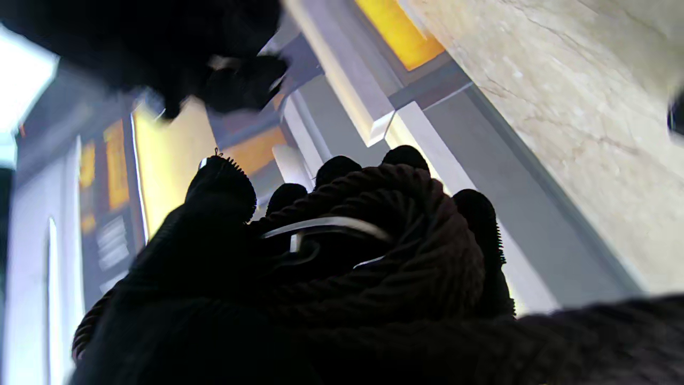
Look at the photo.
[INFO] the surface at column 24, row 162 distance from lens: 85.5 centimetres.
[INFO] measured distance the surface at column 24, row 317 to the surface at column 660, row 74: 108.3 centimetres.
[INFO] the surface at column 52, row 344 → the surface at column 618, row 218 length: 97.7 centimetres.
[INFO] distance camera to the surface at column 660, row 74: 15.9 centimetres.
[INFO] direct distance the surface at column 129, row 175–the surface at column 24, row 162: 50.8 centimetres.
[INFO] estimated depth of the surface at column 24, row 317: 66.2 centimetres.
[INFO] the surface at column 52, row 344 minus the surface at column 322, row 128 depth: 10.3 centimetres.
[INFO] the surface at column 618, row 218 depth: 28.8 centimetres.
